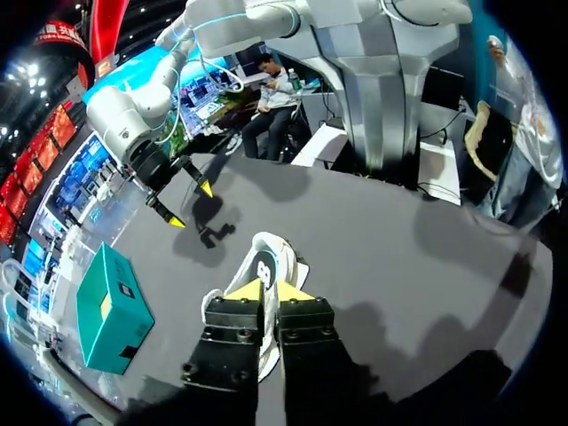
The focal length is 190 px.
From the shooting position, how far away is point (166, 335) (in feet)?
1.094

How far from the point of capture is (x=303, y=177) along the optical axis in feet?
1.660

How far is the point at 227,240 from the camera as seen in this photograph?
460 millimetres

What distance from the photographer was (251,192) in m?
0.544

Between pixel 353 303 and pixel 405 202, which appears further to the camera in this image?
pixel 405 202

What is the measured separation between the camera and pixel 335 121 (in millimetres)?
1031

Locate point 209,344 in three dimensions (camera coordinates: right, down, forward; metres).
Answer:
(-0.028, 0.055, 0.060)

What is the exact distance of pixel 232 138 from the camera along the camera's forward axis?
2.801m

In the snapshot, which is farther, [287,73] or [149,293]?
[287,73]

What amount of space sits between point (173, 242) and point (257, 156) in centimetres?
154.7

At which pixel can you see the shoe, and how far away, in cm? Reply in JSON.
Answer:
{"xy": [268, 272], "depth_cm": 28.5}

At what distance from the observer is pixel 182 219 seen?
1.938 ft

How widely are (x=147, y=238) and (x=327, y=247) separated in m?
0.661

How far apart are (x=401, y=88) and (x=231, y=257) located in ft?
2.403

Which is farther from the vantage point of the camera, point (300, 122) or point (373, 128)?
point (300, 122)

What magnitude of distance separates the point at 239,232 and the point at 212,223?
0.110 m

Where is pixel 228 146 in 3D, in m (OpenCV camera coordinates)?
(-0.744, -0.994, 2.670)

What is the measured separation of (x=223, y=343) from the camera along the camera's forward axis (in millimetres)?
63
